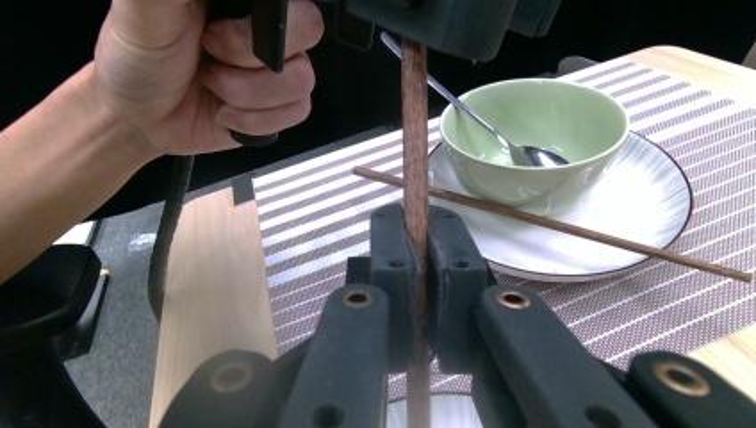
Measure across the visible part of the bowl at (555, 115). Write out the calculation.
Real size ≈ 11.8 cm
Edges: (441, 115), (609, 163)
Size in the image = sqrt((609 - 441)^2 + (163 - 115)^2) = 175 px
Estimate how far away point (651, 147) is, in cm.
28.6
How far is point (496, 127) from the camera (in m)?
0.310
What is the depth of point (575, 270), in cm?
24.6
